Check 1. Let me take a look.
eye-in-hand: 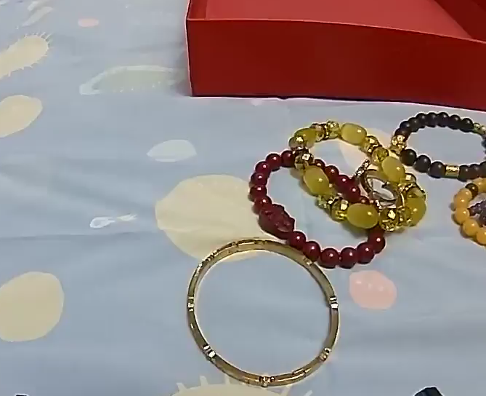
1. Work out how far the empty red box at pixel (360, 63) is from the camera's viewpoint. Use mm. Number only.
241
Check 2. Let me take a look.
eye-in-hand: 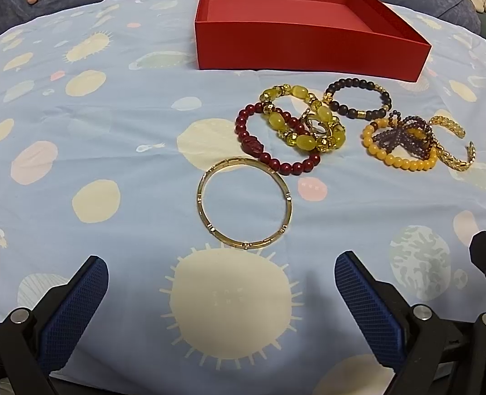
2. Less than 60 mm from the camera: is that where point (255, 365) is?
no
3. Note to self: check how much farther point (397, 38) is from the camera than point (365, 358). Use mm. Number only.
91
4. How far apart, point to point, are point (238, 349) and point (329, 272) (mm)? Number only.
61
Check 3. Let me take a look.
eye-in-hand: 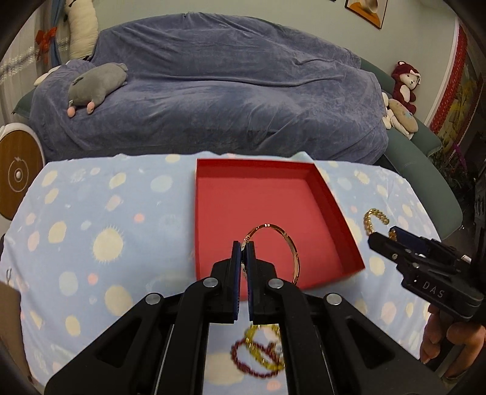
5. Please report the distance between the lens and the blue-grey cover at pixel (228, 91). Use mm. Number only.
826
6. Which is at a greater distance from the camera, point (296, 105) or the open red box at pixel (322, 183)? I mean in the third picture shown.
point (296, 105)
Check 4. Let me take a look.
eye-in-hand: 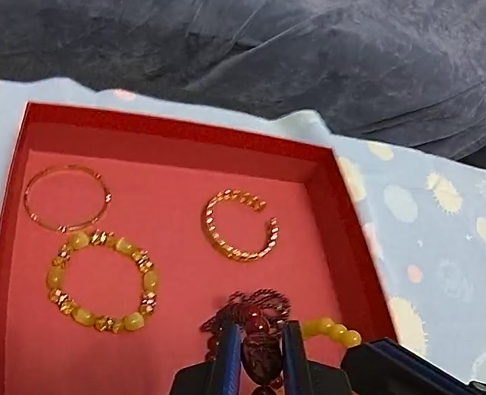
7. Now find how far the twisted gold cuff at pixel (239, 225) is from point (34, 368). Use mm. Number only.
179
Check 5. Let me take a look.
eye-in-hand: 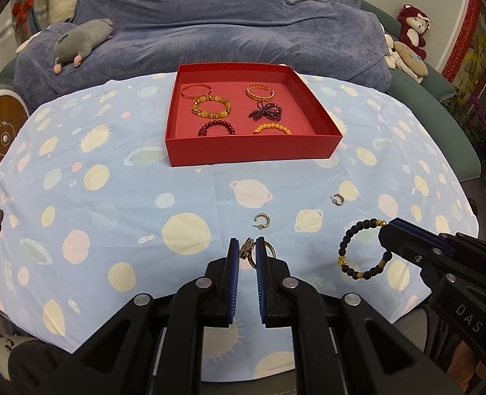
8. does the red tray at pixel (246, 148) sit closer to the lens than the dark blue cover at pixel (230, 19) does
yes
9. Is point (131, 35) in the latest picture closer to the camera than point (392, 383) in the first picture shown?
no
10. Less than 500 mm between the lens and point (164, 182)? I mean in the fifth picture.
yes
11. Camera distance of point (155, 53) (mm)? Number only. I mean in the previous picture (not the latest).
759
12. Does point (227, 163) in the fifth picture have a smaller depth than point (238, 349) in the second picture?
no
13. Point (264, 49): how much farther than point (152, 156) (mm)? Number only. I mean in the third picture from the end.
535
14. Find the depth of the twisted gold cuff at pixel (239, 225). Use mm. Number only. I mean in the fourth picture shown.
314
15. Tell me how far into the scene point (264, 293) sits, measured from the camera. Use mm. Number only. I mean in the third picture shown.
73
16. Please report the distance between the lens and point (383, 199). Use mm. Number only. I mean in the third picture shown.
420
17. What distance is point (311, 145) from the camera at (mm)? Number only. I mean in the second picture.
180
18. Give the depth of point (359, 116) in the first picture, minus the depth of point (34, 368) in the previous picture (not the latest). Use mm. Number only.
52
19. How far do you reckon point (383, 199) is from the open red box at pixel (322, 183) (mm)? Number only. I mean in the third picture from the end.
253
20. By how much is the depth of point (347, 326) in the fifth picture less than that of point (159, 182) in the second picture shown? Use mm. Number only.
116
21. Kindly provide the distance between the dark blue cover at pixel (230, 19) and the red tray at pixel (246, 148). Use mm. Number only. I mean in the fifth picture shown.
1144
